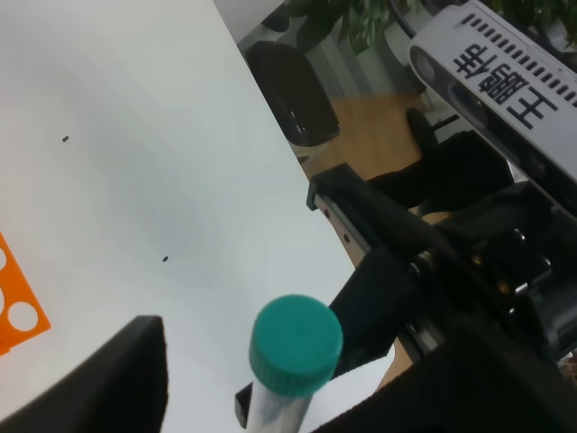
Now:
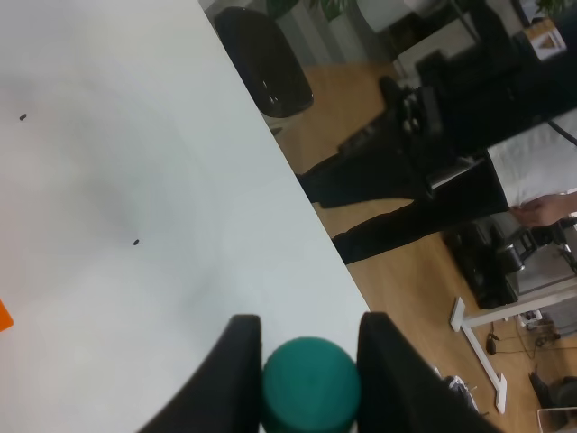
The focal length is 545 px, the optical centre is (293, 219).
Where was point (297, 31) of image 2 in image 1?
[325, 64]
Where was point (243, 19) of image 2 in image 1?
[273, 52]
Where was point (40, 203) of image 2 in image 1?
[78, 219]
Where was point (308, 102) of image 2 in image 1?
[335, 132]
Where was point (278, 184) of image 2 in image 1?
[303, 208]
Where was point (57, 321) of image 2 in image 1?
[89, 330]
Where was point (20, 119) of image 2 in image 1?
[62, 140]
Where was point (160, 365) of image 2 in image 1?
[185, 378]
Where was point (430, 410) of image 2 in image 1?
on the gripper
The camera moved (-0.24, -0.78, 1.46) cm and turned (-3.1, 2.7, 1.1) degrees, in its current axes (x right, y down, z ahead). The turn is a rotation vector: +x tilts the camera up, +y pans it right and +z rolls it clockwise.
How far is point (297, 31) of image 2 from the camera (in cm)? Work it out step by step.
In image 1: (325, 64)
Lens distortion: small
With the camera's turn undone = (325, 64) rotated by (3.1, -2.7, -1.1) degrees = (296, 32)
Shift in x = 296 - 297 = -1 px, too small to triangulate
Estimated depth ≈ 230.8 cm
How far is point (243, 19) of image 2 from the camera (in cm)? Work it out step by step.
In image 1: (273, 52)
Lens distortion: small
With the camera's turn undone = (273, 52) rotated by (3.1, -2.7, -1.1) degrees = (243, 19)
Shift in x = 243 - 243 = 0 px, too small to triangulate
Estimated depth ≈ 127.4 cm
